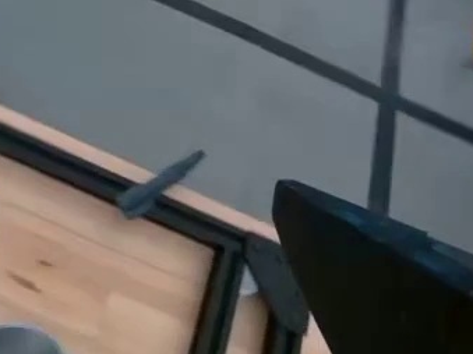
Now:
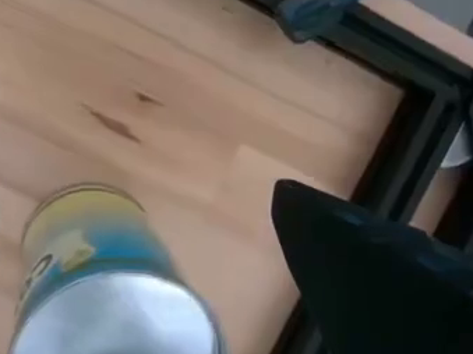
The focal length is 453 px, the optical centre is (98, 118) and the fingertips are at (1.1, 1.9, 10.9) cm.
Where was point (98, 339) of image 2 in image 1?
out of view
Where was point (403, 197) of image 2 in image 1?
[221, 316]
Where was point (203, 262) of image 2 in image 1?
out of view
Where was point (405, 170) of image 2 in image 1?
[217, 299]
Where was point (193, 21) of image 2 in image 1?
[69, 212]
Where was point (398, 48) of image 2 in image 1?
[195, 220]
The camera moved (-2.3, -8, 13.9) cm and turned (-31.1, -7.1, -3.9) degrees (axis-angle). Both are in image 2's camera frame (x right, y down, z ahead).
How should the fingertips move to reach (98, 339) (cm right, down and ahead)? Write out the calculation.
Same point in image 1: out of view, so can't triangulate
Estimated depth ~ 14.0 cm
Right of the camera = (x - centre x) * depth / focal length = (98 - 98) * 14.0 / 453 = 0.0 cm
Down from the camera = (y - centre y) * depth / focal length = (339 - 118) * 14.0 / 453 = 6.8 cm
From the fingertips = (right, down, depth) - fingertips = (0.0, 6.8, 14.0) - (1.1, 1.9, 10.9) = (-1.1, 4.9, 3.1) cm
If I closed now, would that point be between the fingertips? no
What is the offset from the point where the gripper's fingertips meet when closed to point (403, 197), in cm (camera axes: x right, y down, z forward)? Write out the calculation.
Same point in image 1: (221, 316)
Lens distortion: small
Corrected for the turn = (221, 316) rotated by (31.1, 7.1, 3.9) degrees = (267, 70)
Disparity in x = 267 - 403 = -136 px
Pixels from centre = 267 - 98 = 169 px
Depth = (focal length * move right - pixels from centre * move ahead) / disparity = (453 * (-2.3) - 169 * 13.9) / (-136) = (-1041.9 - 2349.1) / (-136) = -3391 / (-136) = 24.9 cm
Right of the camera ~ 17.0 cm
Down from the camera ~ 4.4 cm
From the fingertips = (right, down, depth) - fingertips = (17.0, 4.4, 24.9) - (1.1, 1.9, 10.9) = (15.9, 2.5, 14.0) cm
If I closed now, would that point be between the fingertips? no
